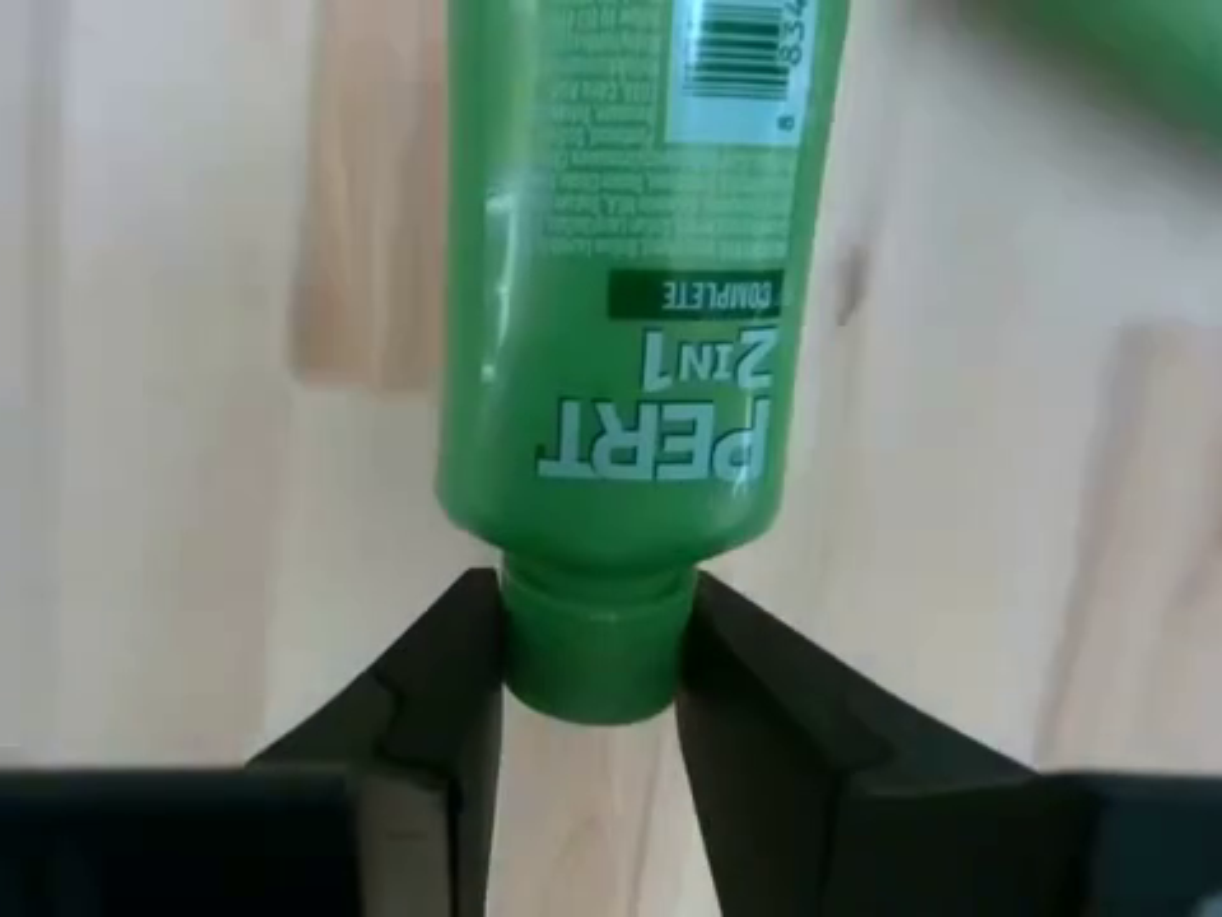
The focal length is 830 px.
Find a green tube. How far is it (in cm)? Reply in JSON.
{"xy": [642, 105], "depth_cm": 7.0}
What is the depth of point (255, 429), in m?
0.152
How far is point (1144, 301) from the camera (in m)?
0.151
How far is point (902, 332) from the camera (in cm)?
15.1
